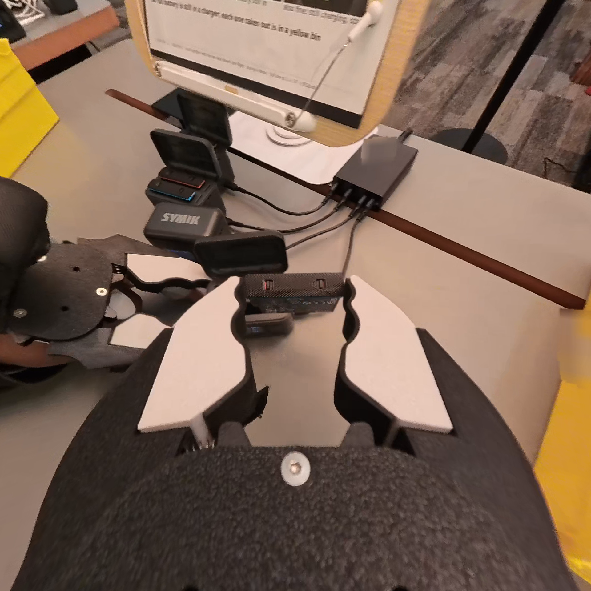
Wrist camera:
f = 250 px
1. Estimate the true distance between the point at [90, 86] and the point at [373, 278].
Estimated: 66.8 centimetres.
2. What's the spatial distance between the point at [217, 407] and the point at [260, 100]?
They're about 28.0 centimetres apart.
3. Which one is more distant from the lens: the point at [373, 278] or the point at [528, 90]?
The point at [528, 90], by depth.
4. Estimate how far from the lens the point at [60, 424] is.
Somewhere near 22.9 centimetres.
